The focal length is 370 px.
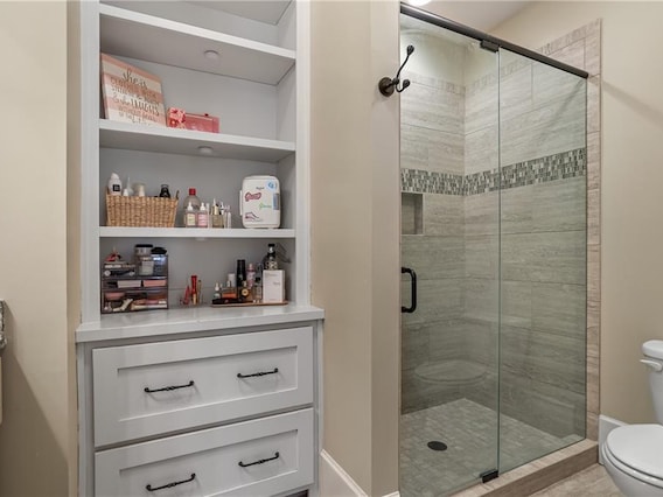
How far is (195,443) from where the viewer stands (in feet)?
4.50

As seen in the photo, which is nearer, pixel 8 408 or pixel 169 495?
pixel 8 408

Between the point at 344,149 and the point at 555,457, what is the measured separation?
175 centimetres

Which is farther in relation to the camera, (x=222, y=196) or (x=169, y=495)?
(x=222, y=196)

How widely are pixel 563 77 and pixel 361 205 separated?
150 centimetres

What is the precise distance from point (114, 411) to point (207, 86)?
153 cm

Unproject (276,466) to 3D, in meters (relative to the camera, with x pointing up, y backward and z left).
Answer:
(-0.91, -1.52, 0.23)

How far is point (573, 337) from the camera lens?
2.02m

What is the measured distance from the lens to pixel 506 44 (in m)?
1.81

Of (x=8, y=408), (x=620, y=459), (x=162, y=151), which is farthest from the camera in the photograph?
(x=162, y=151)

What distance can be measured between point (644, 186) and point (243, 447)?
7.02 ft

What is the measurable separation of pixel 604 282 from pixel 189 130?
2184 mm

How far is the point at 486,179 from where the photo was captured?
6.76 ft

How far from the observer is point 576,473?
1819 mm

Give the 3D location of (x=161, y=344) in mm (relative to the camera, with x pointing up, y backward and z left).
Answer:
(-355, -1324, 629)

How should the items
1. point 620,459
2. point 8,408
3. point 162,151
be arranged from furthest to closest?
point 162,151 > point 620,459 > point 8,408

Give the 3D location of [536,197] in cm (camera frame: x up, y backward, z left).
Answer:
(28, -207, -113)

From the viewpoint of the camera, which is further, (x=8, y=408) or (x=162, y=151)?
(x=162, y=151)

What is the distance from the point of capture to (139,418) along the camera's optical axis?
4.24ft

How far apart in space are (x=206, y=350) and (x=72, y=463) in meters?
0.53

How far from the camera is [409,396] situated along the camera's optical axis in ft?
5.83

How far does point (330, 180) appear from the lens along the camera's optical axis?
1574 mm

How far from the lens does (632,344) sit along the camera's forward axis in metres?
1.82
